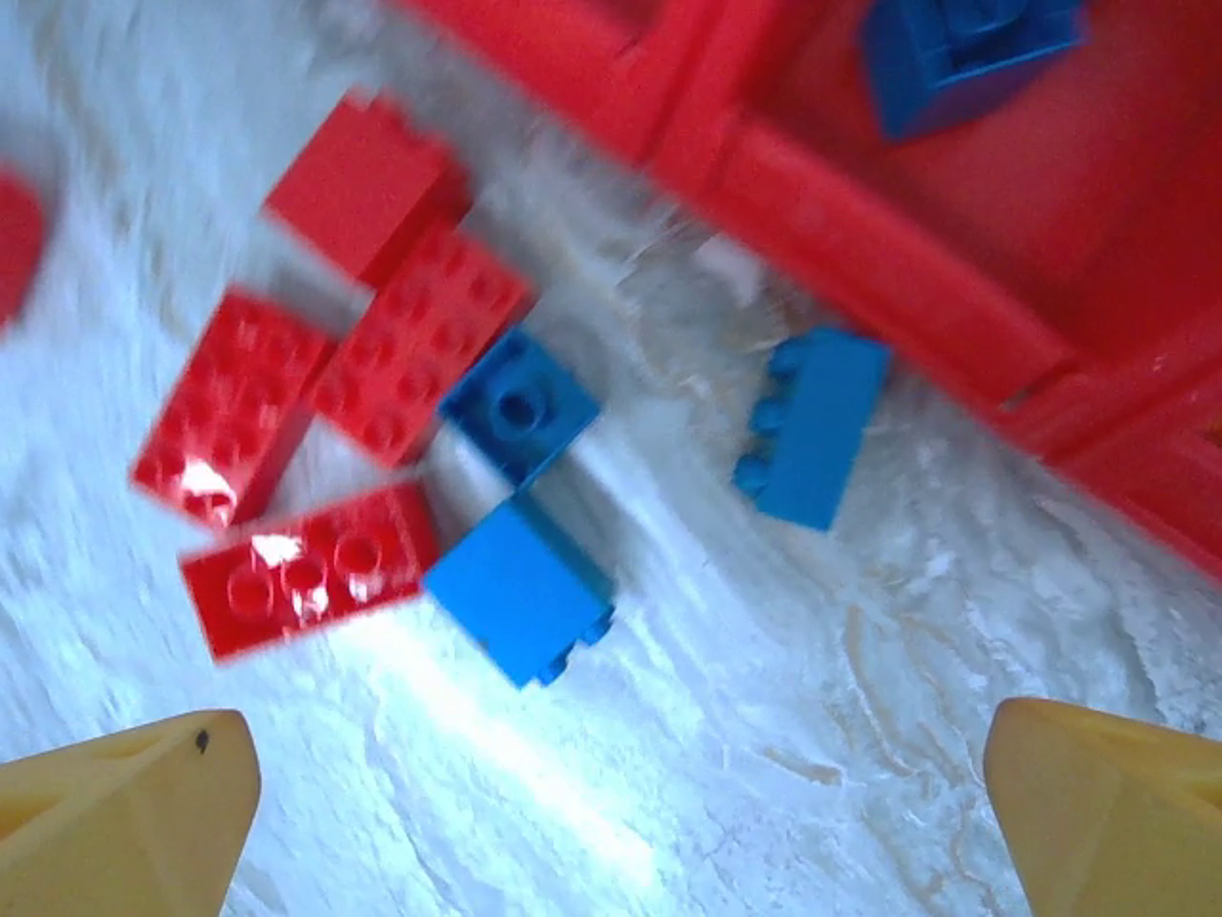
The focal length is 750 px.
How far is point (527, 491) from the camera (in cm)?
21.6
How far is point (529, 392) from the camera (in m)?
0.20
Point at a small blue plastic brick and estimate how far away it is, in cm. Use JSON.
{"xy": [829, 373], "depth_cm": 18.1}
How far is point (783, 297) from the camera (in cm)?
21.2
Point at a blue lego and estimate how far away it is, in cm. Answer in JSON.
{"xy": [944, 58], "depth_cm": 16.7}
